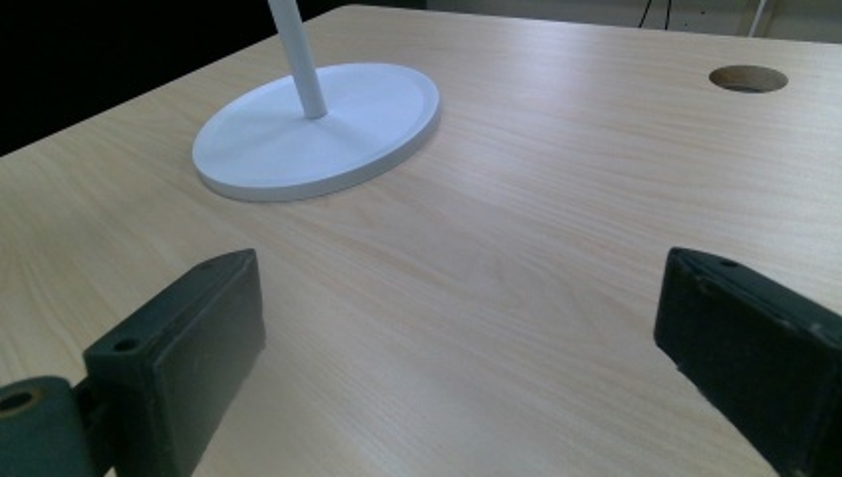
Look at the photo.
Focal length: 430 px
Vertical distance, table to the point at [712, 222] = 0.0 cm
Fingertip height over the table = 8.4 cm
